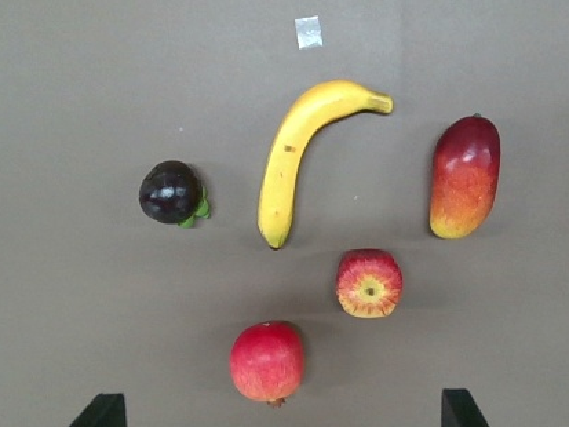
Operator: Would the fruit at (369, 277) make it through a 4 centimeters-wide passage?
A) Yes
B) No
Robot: B) No
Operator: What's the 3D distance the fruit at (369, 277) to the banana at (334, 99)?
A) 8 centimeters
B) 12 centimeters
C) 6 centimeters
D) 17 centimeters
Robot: D) 17 centimeters
